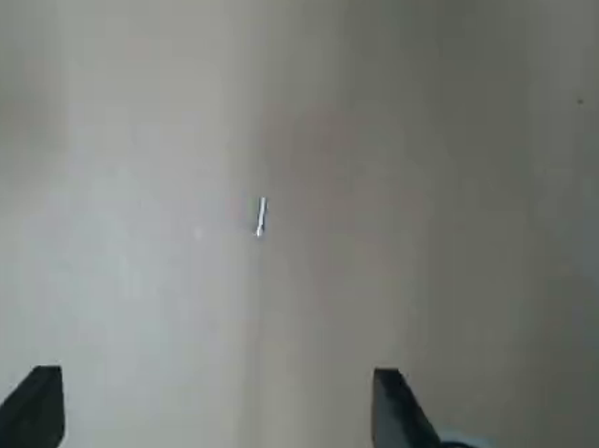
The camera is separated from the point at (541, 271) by 503 millimeters.
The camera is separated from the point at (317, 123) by 457 millimeters.
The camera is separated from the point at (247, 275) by 476 millimeters.
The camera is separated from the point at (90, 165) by 443 millimeters.
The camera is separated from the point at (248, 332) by 486 millimeters.
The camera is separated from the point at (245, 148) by 454 millimeters.
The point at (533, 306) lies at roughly 509 millimeters from the camera.
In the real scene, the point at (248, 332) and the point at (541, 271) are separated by 273 millimeters, point to point.
